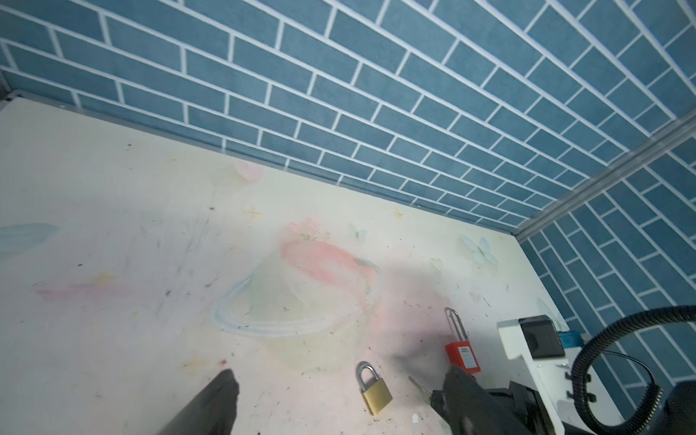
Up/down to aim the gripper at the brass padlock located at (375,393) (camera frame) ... down
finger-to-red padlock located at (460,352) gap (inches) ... 15.1
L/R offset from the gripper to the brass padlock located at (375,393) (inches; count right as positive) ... +2.0
